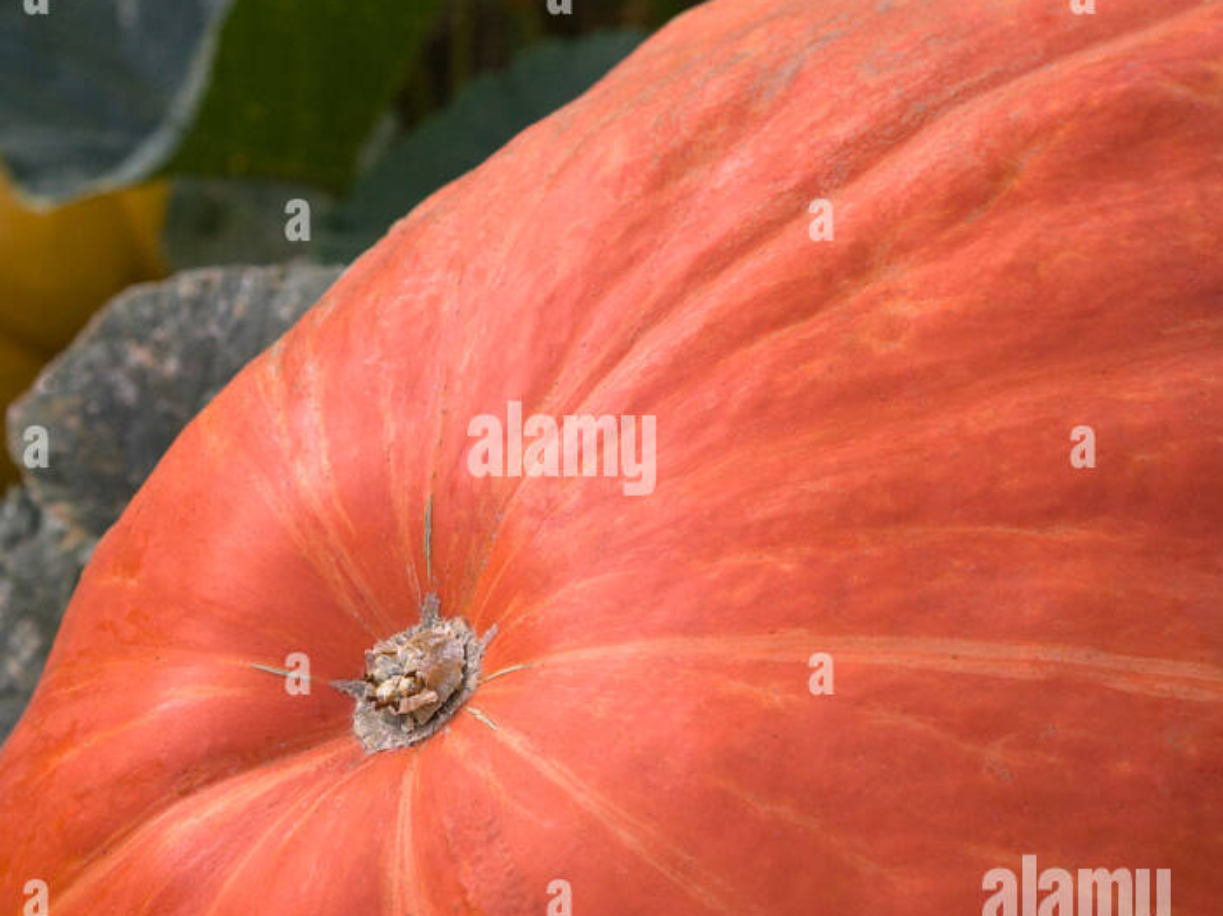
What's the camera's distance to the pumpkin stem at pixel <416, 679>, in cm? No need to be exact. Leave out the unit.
77

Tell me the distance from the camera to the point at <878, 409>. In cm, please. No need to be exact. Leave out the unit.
75

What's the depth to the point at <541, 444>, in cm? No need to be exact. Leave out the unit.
78

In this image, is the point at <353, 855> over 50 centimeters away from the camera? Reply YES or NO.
YES

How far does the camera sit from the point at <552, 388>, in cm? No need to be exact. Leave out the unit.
79

